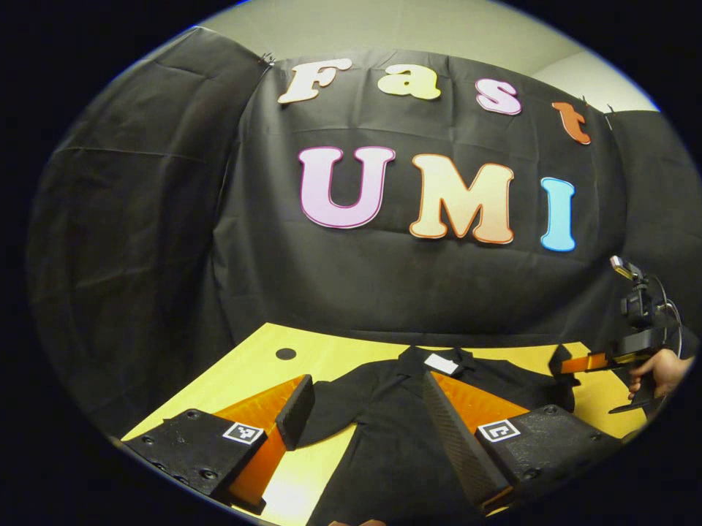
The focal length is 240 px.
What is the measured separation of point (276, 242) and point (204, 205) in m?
0.348

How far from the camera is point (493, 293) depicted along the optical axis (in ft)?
2.258

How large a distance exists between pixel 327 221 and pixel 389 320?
0.441 meters

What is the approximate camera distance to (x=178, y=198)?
60.2 centimetres

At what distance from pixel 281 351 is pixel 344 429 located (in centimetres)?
31.8

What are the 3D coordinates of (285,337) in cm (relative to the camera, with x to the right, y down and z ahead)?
(-20.0, 25.5, 64.8)

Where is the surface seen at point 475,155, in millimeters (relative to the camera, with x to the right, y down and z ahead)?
(423, -427, 639)

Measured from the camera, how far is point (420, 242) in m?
0.714

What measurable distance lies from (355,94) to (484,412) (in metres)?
1.031

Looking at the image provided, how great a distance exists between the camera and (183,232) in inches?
26.12

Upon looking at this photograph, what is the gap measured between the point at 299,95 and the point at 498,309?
4.117 feet

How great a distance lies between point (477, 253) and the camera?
0.680 m

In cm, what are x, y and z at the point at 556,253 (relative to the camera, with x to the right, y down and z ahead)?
(76.0, -4.2, 60.9)

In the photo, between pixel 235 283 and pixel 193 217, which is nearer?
pixel 193 217

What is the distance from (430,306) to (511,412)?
708 mm

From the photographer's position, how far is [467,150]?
64.2cm

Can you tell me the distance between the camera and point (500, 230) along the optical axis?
656 millimetres

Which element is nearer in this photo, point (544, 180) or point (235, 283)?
point (544, 180)

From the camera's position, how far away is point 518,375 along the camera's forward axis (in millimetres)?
393

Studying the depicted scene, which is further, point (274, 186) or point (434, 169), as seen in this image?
point (274, 186)

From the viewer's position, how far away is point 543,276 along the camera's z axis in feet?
2.086
